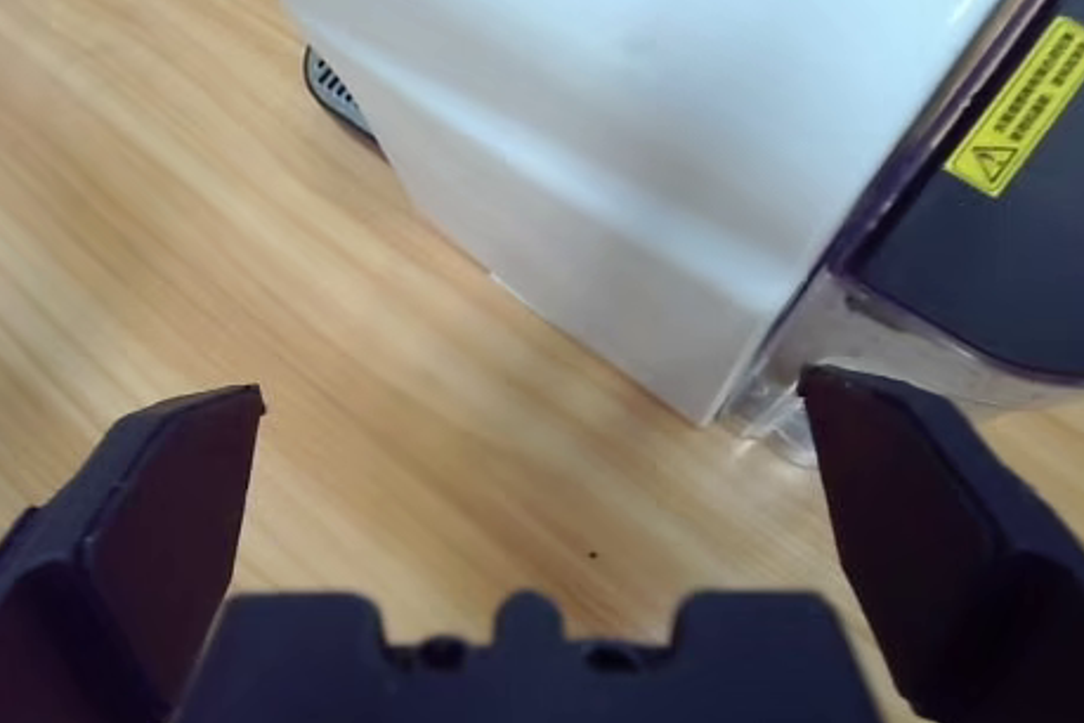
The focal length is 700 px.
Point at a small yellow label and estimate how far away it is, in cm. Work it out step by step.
Position in the image: (1068, 50)
Opposite edges: (1005, 88), (1054, 125)
Size in the image = √((1054 − 1005)² + (125 − 88)²) = 61 px
Physical size ≈ 1.3 cm
Depth = focal length × physical size / size in the image = 700 × 1.3 / 61 = 14.9 cm
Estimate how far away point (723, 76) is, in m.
0.127
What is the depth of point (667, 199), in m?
0.161
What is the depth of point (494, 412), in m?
0.322
